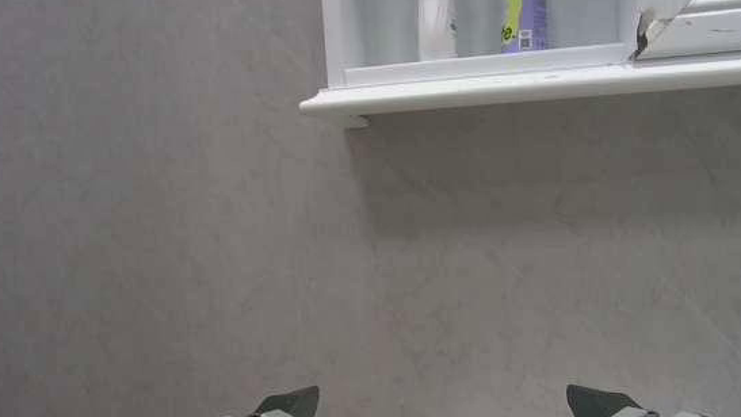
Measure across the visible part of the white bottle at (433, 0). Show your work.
Real size ≈ 3.3 cm
Edge pixels: (419, 1), (455, 0)
Size in pixels = √((455 - 419)² + (1 - 0)²) = 36 px
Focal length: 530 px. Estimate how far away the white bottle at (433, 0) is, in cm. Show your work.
Depth = focal length × real size / size in pixels = 530 × 3.3 / 36 = 48.6 cm
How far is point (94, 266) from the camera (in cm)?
68.3
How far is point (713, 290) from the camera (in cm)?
55.5
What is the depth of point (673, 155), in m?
0.540
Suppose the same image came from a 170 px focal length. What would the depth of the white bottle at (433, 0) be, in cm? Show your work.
Depth = focal length × real size / size in pixels = 170 × 3.3 / 36 = 15.6 cm
